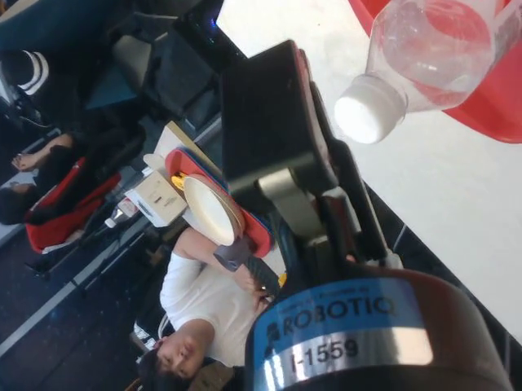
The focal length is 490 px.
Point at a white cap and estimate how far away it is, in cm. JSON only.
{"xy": [364, 109], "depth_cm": 24.7}
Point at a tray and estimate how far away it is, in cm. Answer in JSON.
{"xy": [497, 106], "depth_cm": 46.7}
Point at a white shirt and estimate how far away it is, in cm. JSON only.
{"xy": [204, 301], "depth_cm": 194.9}
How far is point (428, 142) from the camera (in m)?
0.573
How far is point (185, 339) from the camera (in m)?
1.881
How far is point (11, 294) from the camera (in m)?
4.428
